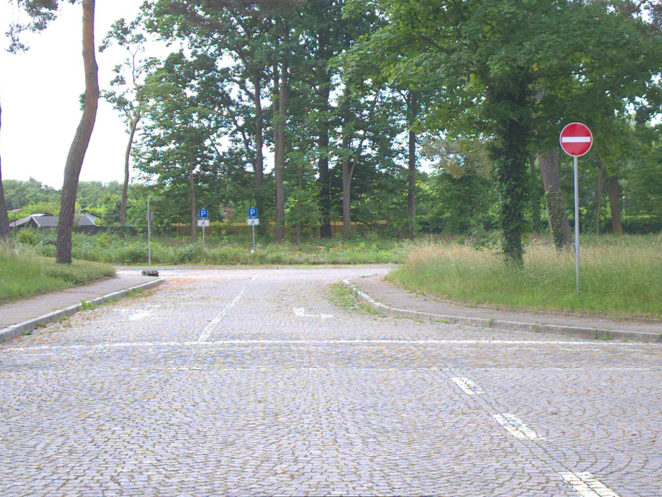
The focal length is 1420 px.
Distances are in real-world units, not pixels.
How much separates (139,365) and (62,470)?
710cm

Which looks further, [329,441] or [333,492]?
[329,441]

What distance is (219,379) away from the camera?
14.3 m

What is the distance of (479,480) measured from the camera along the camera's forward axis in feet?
27.9

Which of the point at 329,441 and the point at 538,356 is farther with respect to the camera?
the point at 538,356

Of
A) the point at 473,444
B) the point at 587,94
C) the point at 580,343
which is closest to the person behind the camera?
the point at 473,444

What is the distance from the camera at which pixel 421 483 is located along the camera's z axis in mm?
8491

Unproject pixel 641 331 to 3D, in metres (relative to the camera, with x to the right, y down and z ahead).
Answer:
(4.61, 1.23, 21.04)

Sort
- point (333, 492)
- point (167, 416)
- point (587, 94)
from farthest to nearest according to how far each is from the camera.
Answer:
point (587, 94), point (167, 416), point (333, 492)

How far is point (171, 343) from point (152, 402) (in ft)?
23.5

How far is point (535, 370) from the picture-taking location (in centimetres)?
1550

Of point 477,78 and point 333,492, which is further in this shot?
point 477,78

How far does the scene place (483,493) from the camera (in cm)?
811

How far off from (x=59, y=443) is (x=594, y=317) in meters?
15.2

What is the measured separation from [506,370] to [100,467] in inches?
295

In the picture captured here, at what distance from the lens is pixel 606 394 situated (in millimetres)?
13156

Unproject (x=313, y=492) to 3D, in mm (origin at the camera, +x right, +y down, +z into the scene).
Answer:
(-100, 1382, 8091)

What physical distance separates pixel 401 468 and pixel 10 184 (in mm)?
44199

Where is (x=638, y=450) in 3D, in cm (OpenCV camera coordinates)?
(211, 137, 972)

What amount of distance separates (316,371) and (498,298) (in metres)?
12.4

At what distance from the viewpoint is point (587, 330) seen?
21.9 m

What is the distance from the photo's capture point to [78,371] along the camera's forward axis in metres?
15.3

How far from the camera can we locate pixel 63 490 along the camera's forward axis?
26.5ft
